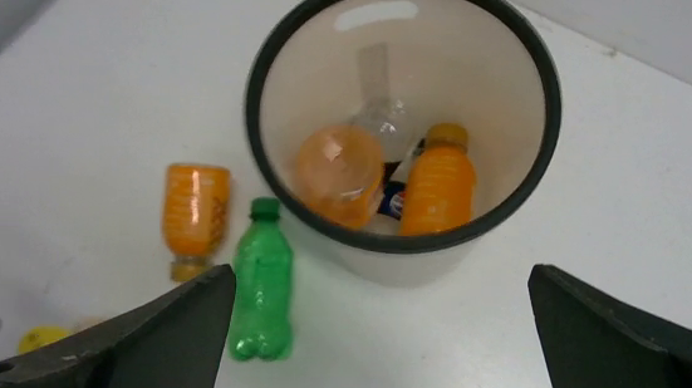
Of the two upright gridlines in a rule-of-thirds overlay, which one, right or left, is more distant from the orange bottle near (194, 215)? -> right
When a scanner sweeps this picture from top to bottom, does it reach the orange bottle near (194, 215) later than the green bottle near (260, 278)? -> no
